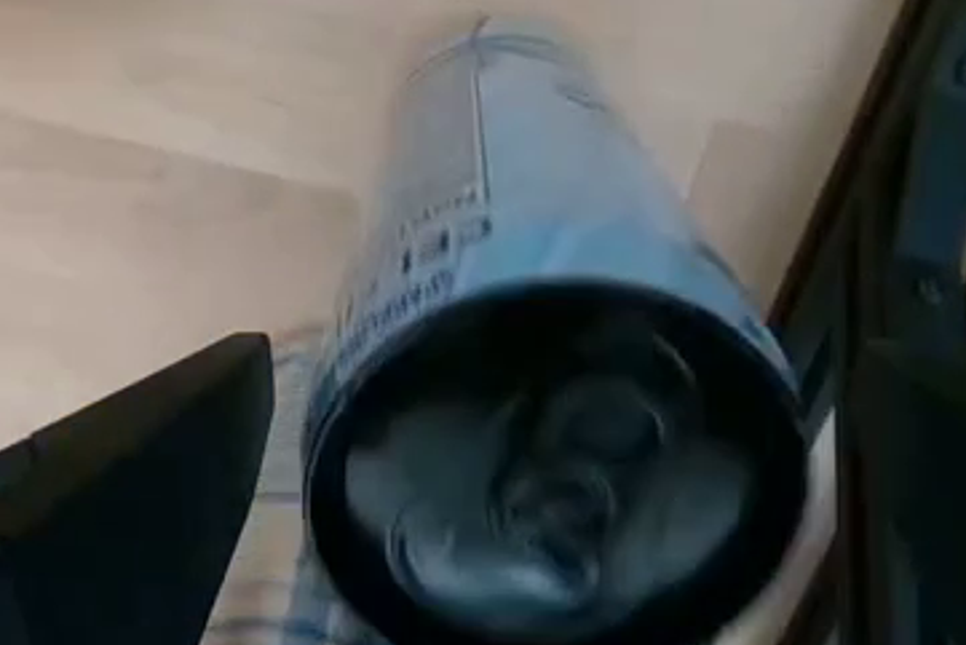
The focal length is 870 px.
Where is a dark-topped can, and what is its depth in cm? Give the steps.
Pixel: (547, 450)
Opposite edges: (340, 302), (802, 447)
Span in pixels = √((802 − 340)² + (447 − 302)²) = 484 px
Real span ≈ 6.1 cm
Depth = focal length × real span ÷ span in pixels = 870 × 6.1 ÷ 484 = 11.0 cm
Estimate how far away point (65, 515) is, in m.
0.063
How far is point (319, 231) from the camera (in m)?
0.246
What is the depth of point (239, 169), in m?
0.238
